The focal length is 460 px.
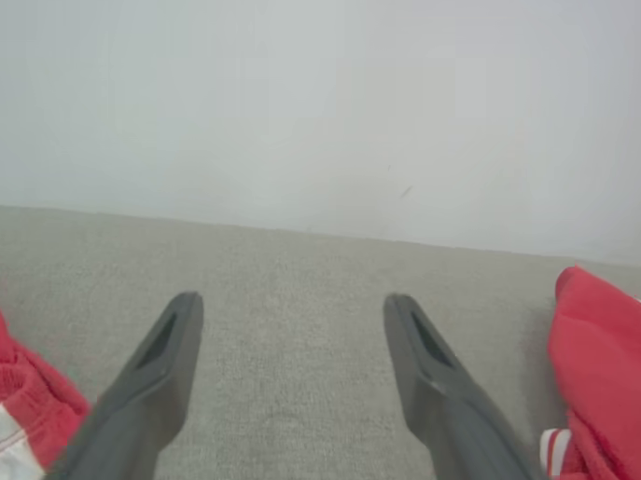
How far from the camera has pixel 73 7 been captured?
0.504m

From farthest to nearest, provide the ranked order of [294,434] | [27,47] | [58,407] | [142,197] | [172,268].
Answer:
[142,197], [27,47], [172,268], [294,434], [58,407]

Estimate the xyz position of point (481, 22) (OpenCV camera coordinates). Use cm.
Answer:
(19.1, -25.8, 58.8)

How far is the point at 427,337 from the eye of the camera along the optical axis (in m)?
0.096

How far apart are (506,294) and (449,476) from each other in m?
0.351

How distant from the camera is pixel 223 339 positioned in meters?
0.271

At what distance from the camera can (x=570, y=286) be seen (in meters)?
0.337

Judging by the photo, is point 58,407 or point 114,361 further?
point 114,361

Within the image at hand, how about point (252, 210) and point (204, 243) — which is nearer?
point (204, 243)

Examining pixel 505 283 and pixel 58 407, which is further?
pixel 505 283

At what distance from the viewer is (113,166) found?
0.579 meters

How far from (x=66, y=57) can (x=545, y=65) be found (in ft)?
1.921

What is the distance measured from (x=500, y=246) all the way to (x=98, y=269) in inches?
23.44

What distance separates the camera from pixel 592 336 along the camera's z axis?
12.27 inches

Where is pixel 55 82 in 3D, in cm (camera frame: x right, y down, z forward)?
(-31.3, -18.8, 52.9)

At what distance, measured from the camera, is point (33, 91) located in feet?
1.734

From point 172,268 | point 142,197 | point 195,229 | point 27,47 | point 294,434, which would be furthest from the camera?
point 142,197

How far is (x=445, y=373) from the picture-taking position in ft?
0.279

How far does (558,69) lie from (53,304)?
64.5 cm

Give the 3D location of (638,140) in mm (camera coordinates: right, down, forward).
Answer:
(448, -139, 692)

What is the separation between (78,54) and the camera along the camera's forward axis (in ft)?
1.713

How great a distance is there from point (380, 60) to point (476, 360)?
0.412 meters

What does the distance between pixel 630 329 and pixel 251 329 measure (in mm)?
258
